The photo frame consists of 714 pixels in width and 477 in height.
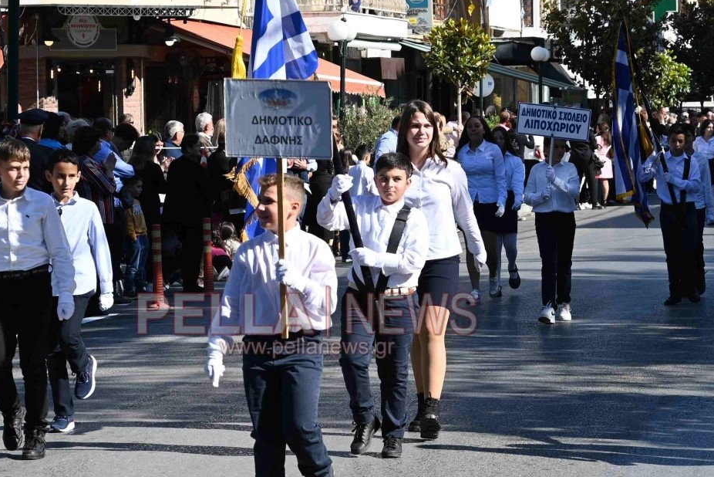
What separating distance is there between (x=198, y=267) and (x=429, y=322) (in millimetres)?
10477

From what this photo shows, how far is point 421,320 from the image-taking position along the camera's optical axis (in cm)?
1200

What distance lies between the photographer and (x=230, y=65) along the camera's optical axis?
119 feet

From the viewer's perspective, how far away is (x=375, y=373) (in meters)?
15.2

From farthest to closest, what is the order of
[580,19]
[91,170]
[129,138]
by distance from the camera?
[580,19] > [129,138] > [91,170]

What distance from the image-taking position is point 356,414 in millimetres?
11408

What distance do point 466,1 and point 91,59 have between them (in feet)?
83.9

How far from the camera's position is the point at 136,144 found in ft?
74.6

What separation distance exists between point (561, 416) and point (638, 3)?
47.6 meters

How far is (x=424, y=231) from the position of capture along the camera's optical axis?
1148cm

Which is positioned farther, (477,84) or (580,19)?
(580,19)

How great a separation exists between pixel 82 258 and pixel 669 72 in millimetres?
49557

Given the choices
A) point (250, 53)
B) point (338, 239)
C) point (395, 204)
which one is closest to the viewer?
point (395, 204)

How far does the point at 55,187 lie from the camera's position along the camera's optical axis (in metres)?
12.0

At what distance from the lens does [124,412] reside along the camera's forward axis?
1315 centimetres

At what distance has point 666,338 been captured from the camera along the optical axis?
17.1 meters

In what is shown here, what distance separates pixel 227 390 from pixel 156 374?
1077 mm

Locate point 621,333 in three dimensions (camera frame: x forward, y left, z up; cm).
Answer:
(1746, -219, -79)

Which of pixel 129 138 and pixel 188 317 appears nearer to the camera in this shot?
pixel 188 317

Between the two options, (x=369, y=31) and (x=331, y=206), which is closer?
(x=331, y=206)

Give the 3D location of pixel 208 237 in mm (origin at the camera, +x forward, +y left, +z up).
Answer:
(21997, 1552, 12)

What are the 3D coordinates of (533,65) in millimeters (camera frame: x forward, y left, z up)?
(51168, -4251, 4153)

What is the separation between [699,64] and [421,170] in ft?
212
